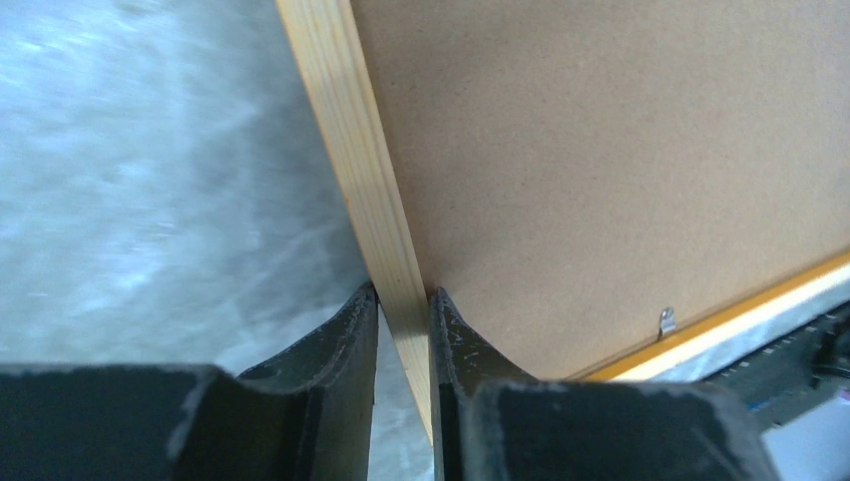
From the wrist camera view, how far is the small metal clip from the fingertips? Use centimeters. A rough figure will do.
Answer:
16 centimeters
